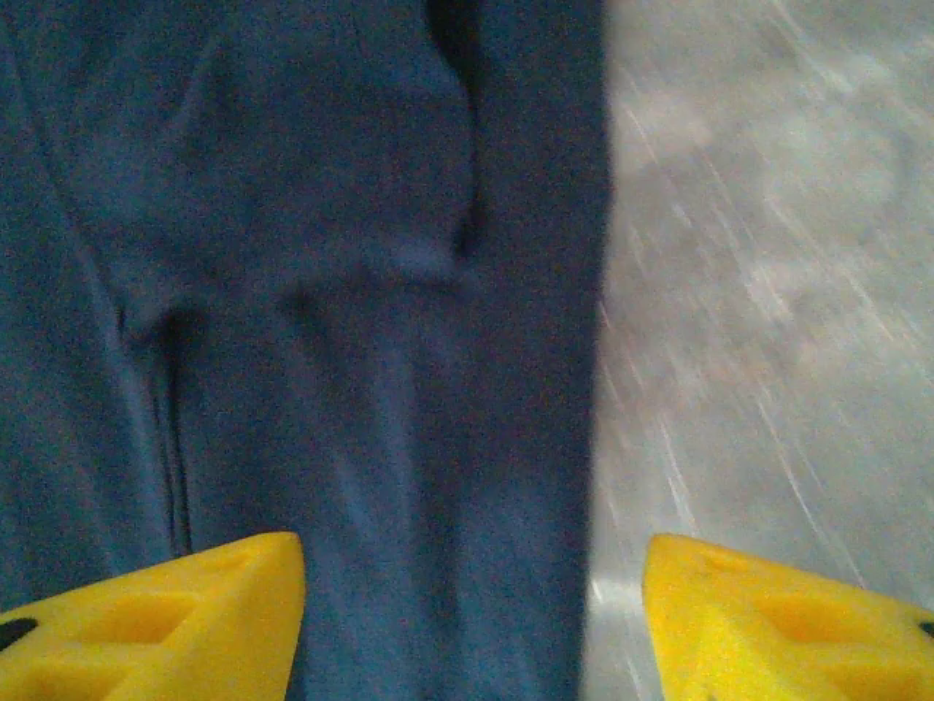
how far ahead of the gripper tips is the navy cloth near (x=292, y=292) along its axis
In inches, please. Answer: 3.0 in.
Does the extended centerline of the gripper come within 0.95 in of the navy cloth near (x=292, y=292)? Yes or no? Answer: No.
